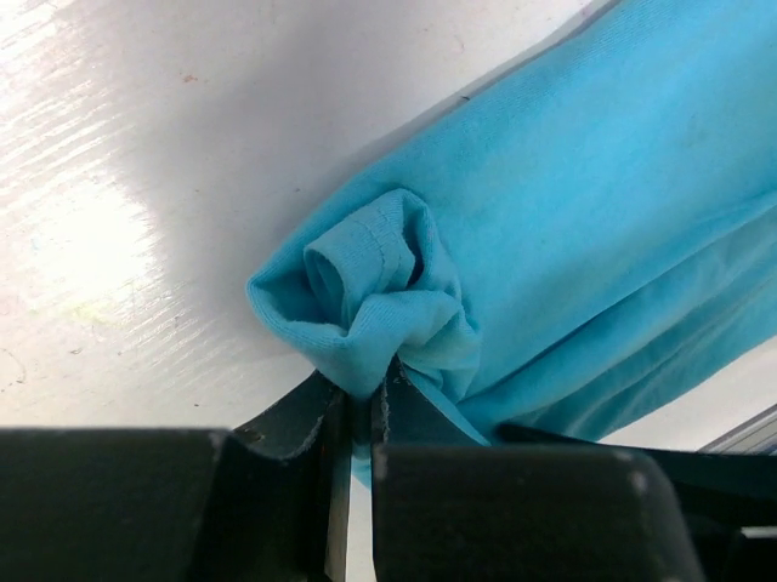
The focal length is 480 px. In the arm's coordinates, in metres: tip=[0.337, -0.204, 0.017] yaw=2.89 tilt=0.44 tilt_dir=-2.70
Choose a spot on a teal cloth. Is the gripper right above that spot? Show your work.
Teal cloth: pixel (560, 255)
Where the gripper would land: (363, 342)
Offset right in the picture ≈ 0.069 m
Offset up in the picture ≈ 0.021 m
Picture right, in the arm's axes = (cos(yaw), sin(yaw)) = (cos(2.89), sin(2.89)) = (-0.969, 0.249)
Picture up, in the arm's axes = (-sin(yaw), cos(yaw)) = (-0.249, -0.969)
Move = offset right × picture right + offset up × picture up = 0.069 × (-0.969, 0.249) + 0.021 × (-0.249, -0.969) = (-0.072, -0.003) m
Target = tip + move = (0.337, -0.204) + (-0.072, -0.003) = (0.265, -0.207) m
Length of the move = √((-0.072)² + (-0.003)²) = 0.072 m
Lined up (within 0.02 m)? 0.072 ≥ 0.02, so no
